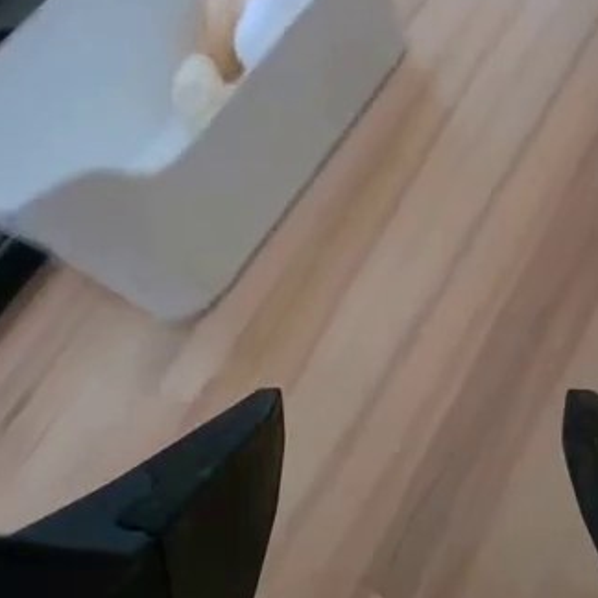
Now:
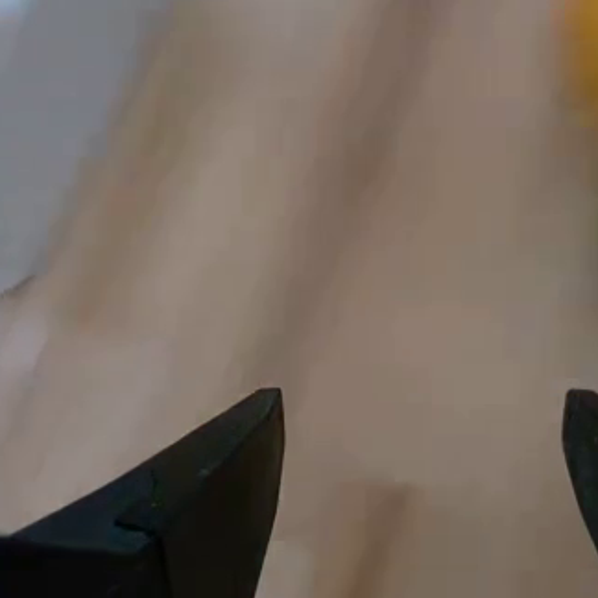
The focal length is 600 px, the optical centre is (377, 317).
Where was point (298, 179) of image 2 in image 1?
[517, 250]
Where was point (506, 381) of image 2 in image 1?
out of view
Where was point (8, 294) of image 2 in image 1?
[180, 322]
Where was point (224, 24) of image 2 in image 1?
[447, 98]
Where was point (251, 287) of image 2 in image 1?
[451, 354]
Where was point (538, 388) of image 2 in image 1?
out of view
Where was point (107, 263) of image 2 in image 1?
[290, 306]
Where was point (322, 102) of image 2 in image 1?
[551, 177]
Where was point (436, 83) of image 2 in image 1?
out of view
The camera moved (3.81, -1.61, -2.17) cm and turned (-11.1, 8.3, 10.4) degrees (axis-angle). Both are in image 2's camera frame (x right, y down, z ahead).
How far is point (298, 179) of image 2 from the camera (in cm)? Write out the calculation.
Match in image 1: (517, 250)
Lens distortion: small
Without the rotation = (517, 250) rotated by (11.1, -8.3, -10.4) degrees = (407, 114)
Shift in x = 407 - 298 = 109 px
Pixels from centre = 407 - 377 = 30 px
Depth = (focal length × move right - pixels from centre × move ahead) / shift = (600 × 3.81 - 30 × (-2.17)) / 109 = (2286 - (-65.1)) / 109 = 2351.1 / 109 = 21.6 cm
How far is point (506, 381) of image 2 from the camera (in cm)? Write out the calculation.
Match in image 1: out of view, so can't triangulate
Depth ≈ 16.9 cm
